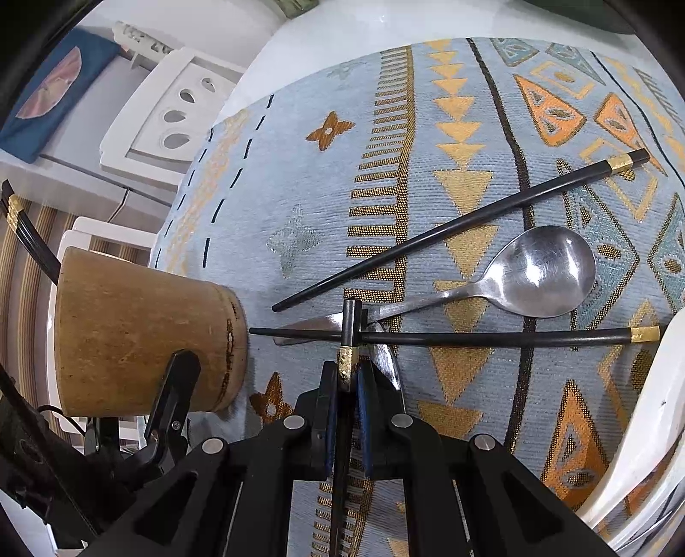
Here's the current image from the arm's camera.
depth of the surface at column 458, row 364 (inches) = 4.0
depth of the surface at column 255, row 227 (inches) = 7.2
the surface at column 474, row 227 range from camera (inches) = 4.2
